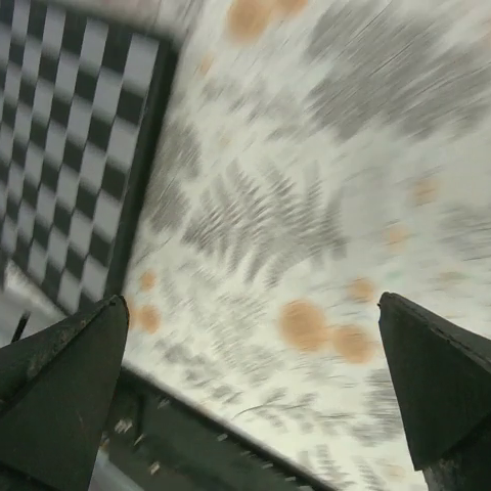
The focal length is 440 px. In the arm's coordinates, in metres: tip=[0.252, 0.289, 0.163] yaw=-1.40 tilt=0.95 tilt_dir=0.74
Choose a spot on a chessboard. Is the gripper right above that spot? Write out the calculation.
Chessboard: at (80, 69)
Where the gripper would land: (412, 252)
Error right in the image ≈ -0.317 m
Error up in the image ≈ 0.159 m
Image right, in the arm's axes = (cos(yaw), sin(yaw)) = (cos(-1.40), sin(-1.40)) = (0.170, -0.985)
Image up, in the arm's axes = (-sin(yaw), cos(yaw)) = (0.985, 0.170)
Move = error right × image right + error up × image up = -0.317 × (0.170, -0.985) + 0.159 × (0.985, 0.170) = (0.103, 0.339) m
New position = tip + move = (0.252, 0.289) + (0.103, 0.339) = (0.355, 0.628) m
Distance to move = √(0.103² + 0.339²) = 0.354 m
Lined up (within 0.02 m)? 0.354 ≥ 0.02, so no
